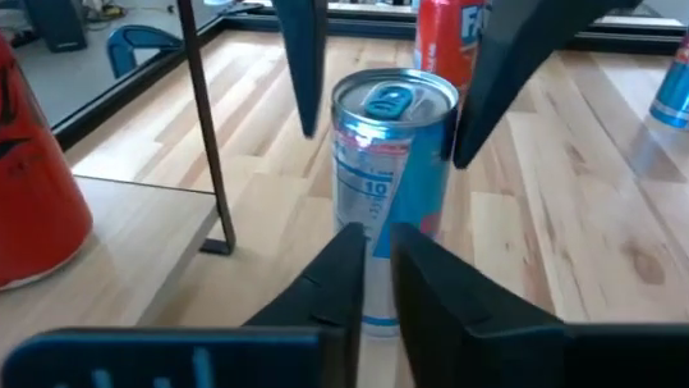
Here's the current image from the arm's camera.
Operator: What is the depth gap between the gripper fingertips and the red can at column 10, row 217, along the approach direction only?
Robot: The red can at column 10, row 217 is 6.3 centimeters ahead.
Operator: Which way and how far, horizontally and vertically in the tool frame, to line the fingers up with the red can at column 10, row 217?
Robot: It's 15.4 centimeters left and 2.4 centimeters down.
